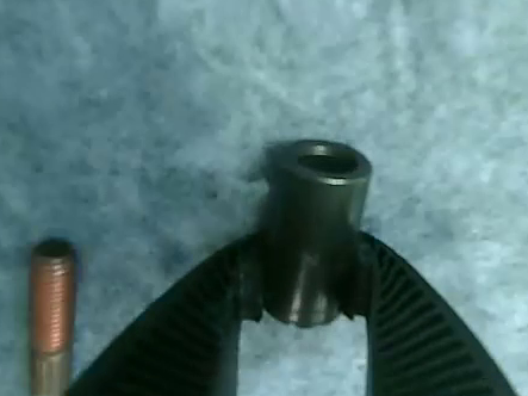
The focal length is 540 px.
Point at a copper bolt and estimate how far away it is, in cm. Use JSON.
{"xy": [50, 308], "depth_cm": 12.6}
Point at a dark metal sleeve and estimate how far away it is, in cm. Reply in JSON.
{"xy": [317, 203], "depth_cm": 9.9}
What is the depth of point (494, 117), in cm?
10.3
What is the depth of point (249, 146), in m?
0.110
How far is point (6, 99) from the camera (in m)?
0.109
